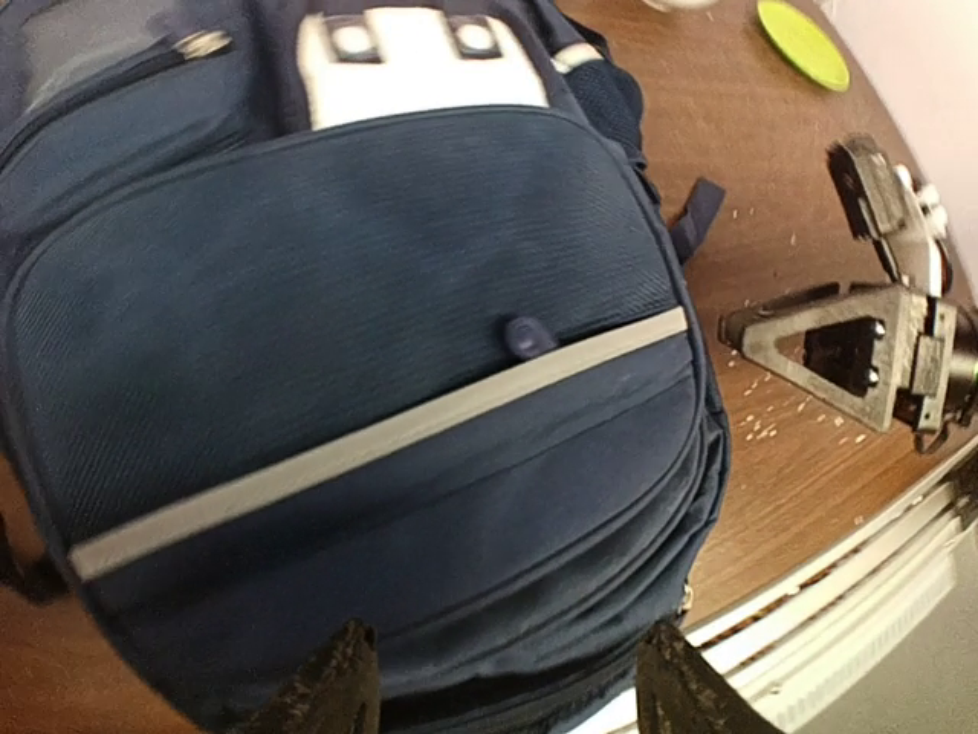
If the image were cropped to keep only x < width / 2, would the strap at column 705, row 202 be cut out? yes
To have a horizontal scan of the image reach the strap at column 705, row 202 before the pale reflective strip at column 263, row 488, should it begin at the left or right edge? right
If someone said the pale reflective strip at column 263, row 488 is nearer the camera than the strap at column 705, row 202, would they be right or wrong? right
If the left half of the photo were blacked out, could you still see the pale reflective strip at column 263, row 488? no
